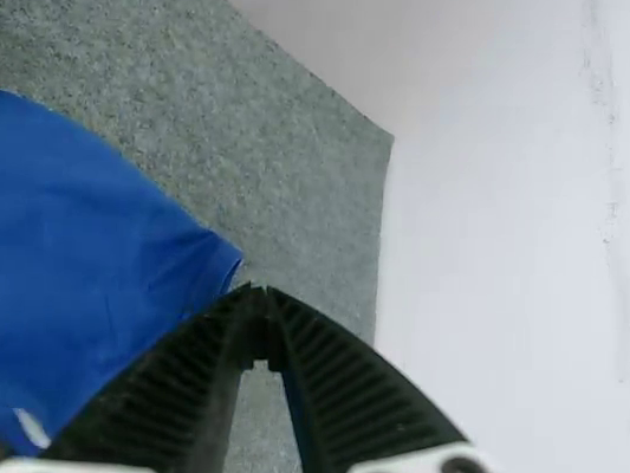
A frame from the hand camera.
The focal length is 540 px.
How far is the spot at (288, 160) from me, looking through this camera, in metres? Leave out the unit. 0.470
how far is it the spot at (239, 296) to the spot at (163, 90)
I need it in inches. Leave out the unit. 11.9
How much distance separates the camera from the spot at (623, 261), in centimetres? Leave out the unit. 39.7
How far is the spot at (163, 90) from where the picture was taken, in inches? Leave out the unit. 15.3
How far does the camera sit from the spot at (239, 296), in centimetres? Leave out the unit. 12.8
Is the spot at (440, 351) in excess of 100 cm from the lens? No.
